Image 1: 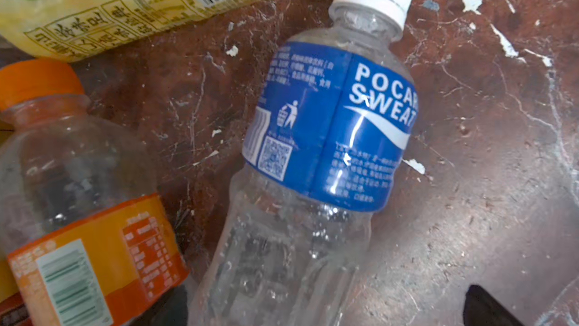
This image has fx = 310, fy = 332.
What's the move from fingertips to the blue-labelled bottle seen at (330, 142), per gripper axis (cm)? The move is 0 centimetres right, 4 centimetres up and 3 centimetres forward.
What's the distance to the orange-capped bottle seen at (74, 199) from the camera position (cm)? I'd estimate 12 centimetres.
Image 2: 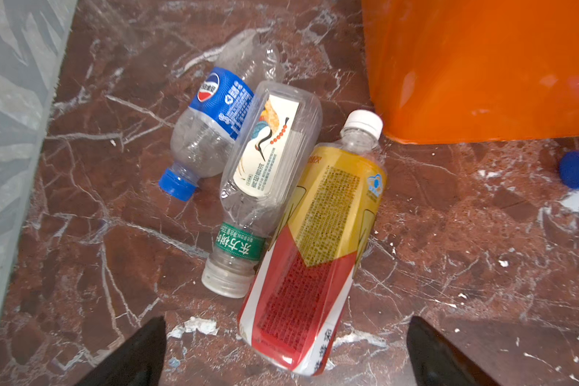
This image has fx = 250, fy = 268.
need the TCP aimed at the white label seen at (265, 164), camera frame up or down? Up, in the image.
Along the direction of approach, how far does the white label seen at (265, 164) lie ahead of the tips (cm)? Around 11 centimetres to go.
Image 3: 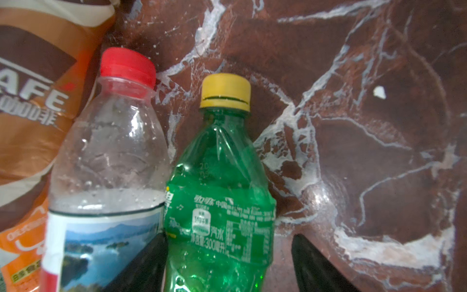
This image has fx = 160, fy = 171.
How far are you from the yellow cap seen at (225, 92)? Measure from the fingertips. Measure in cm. Close to 8 centimetres.
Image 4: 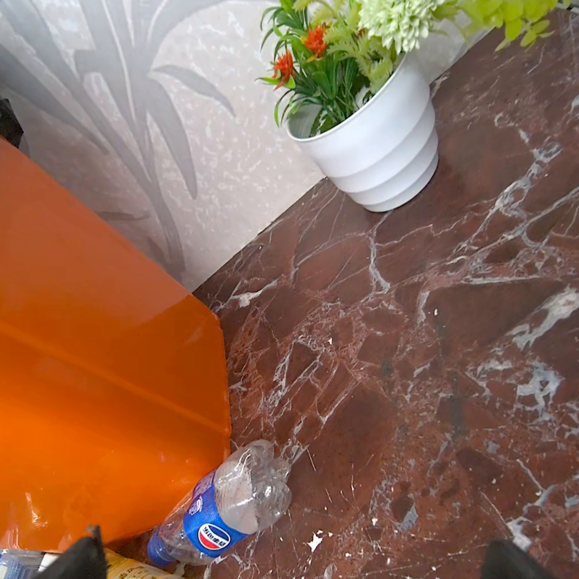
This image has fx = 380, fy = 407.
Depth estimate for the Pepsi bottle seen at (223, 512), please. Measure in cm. About 30 centimetres.
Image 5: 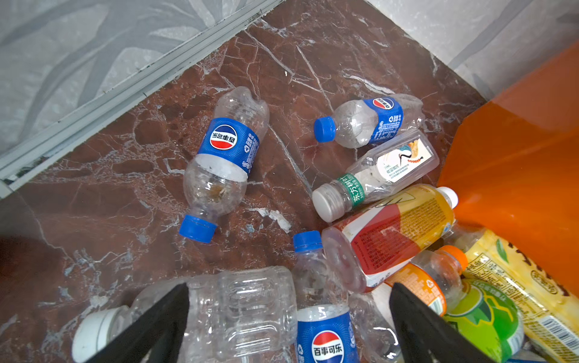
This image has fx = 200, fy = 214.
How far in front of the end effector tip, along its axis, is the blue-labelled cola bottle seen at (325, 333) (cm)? Around 4 centimetres forward.
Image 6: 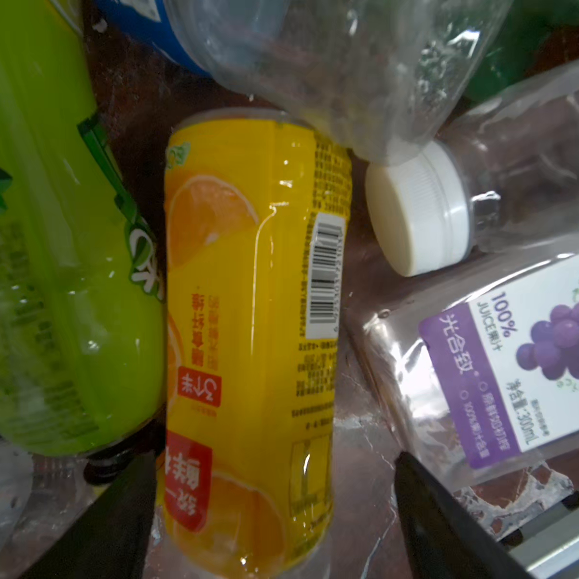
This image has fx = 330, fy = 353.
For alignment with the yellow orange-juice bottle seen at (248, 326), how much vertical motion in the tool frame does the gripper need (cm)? I'd say 4 centimetres up.
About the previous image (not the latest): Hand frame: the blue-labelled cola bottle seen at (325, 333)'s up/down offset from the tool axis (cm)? It's 9 centimetres down.
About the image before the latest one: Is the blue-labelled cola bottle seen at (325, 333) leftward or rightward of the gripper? The answer is right.
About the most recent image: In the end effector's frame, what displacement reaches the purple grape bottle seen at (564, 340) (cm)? That's 10 centimetres right, 3 centimetres up and 3 centimetres forward.
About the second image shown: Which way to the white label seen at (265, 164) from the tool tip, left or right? Should be left.
